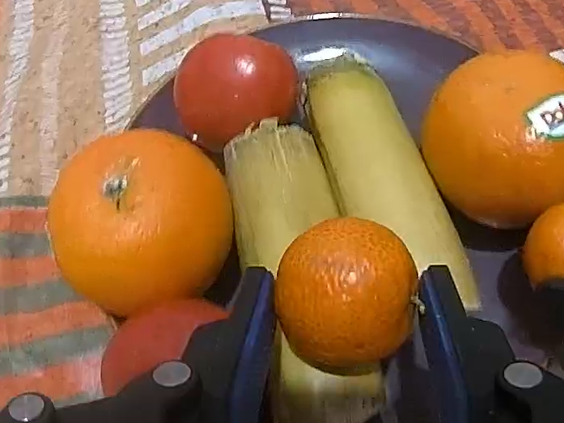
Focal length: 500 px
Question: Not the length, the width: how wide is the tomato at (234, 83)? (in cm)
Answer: 4.8 cm

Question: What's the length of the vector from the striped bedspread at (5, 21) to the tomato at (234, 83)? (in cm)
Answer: 20.0 cm

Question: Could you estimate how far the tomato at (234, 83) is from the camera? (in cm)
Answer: 17.8 cm

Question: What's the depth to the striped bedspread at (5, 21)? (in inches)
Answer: 9.9 in

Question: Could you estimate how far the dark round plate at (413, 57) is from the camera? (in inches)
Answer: 8.8 in

